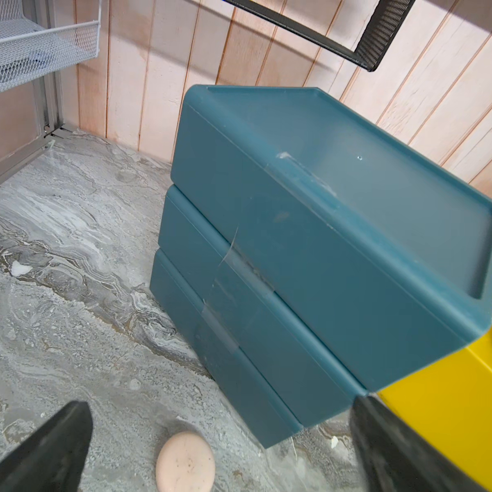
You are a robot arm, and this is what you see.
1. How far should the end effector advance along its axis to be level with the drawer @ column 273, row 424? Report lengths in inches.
3.2in
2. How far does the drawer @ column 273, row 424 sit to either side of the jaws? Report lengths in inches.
Right by 1.7in
